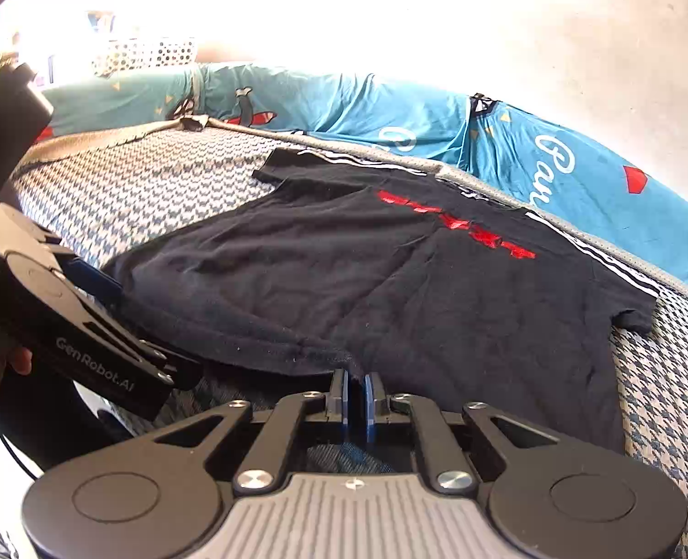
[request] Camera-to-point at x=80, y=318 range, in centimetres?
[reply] 10.0 centimeters
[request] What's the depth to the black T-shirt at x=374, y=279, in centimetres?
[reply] 29.0 centimeters
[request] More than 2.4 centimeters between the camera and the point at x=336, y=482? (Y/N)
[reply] Y
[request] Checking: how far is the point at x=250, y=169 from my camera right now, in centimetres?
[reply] 50.2 centimeters
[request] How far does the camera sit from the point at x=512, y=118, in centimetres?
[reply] 51.8 centimeters
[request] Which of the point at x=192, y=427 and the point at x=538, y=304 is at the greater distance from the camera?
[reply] the point at x=538, y=304
